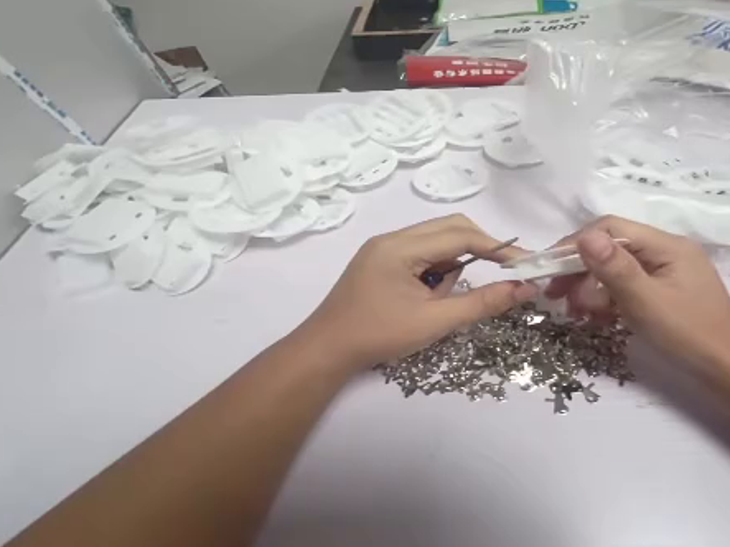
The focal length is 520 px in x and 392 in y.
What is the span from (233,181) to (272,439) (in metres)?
0.28

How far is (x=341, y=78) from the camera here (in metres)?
0.88

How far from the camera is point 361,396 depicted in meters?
0.34

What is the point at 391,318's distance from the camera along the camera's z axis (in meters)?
0.27

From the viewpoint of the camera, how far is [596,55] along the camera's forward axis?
270mm

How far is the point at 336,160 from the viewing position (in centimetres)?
44.9

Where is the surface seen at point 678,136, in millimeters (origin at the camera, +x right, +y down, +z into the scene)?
(296, -173, 435)

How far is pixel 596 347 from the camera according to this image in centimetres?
32.6

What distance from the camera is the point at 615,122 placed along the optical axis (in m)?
0.46

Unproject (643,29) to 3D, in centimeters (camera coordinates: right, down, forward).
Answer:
(23.6, -27.7, 38.5)

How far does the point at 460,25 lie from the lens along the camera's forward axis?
2.602 ft

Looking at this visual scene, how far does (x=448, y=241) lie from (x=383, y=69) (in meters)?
0.77

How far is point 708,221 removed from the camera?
34.1 cm

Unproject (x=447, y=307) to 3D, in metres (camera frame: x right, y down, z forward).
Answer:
(0.043, 0.023, 0.264)
